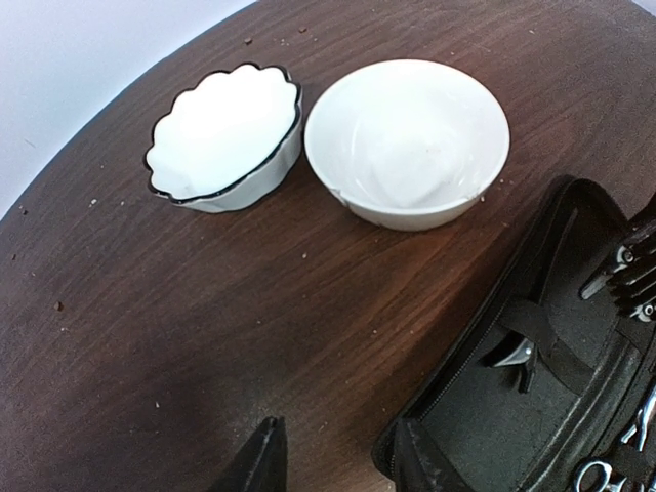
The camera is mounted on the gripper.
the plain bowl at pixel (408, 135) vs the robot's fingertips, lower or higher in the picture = higher
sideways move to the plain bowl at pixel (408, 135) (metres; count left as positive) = -0.049
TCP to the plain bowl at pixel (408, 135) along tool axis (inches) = 7.4
